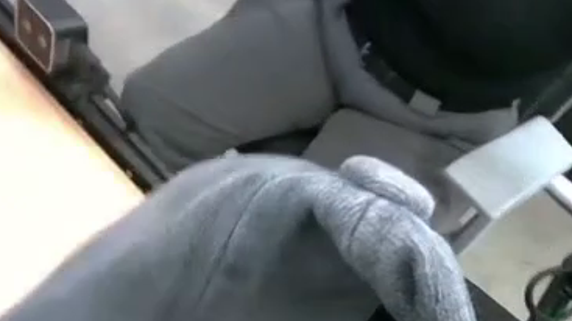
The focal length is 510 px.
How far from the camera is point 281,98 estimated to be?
89.5 cm

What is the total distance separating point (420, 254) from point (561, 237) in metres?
2.13

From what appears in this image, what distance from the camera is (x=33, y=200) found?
35.9 centimetres

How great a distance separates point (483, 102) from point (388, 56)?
0.540 feet

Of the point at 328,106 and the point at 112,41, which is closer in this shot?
the point at 328,106

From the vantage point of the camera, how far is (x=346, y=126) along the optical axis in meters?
0.88

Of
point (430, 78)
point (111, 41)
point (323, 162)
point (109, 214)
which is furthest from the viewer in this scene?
point (111, 41)

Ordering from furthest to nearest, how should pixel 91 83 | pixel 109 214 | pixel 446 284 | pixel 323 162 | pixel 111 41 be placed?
pixel 111 41, pixel 323 162, pixel 91 83, pixel 109 214, pixel 446 284

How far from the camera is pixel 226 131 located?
2.990 feet

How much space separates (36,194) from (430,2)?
1.779 ft

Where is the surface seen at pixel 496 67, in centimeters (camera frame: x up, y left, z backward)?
(13.3, -29.9, -69.4)

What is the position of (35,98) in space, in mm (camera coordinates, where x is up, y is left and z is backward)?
(44, 184, -416)

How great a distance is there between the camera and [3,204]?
1.152ft

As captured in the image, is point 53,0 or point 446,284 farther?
point 53,0

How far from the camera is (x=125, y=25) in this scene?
1.78 metres

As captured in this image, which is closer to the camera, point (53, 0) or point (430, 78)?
point (53, 0)

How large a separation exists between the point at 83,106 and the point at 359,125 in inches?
20.77

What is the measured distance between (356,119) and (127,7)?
123.3 cm

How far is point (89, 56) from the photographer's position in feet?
1.33

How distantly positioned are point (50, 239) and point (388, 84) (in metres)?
0.59

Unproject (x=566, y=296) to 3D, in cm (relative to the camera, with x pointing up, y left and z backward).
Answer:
(-12.2, -25.3, -41.3)

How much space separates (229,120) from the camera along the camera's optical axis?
0.91 m

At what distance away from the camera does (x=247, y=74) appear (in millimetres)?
891
